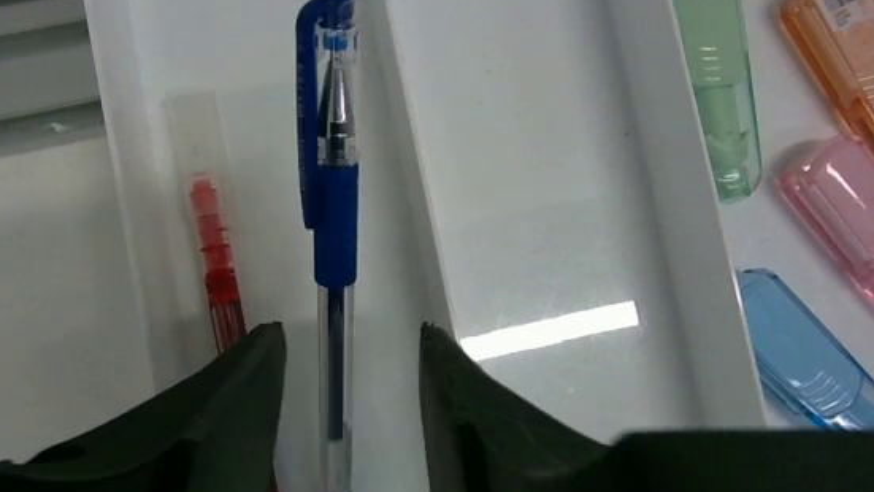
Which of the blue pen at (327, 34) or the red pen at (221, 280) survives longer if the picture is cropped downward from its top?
The red pen.
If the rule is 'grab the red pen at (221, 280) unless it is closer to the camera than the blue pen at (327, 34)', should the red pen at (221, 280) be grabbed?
Yes.
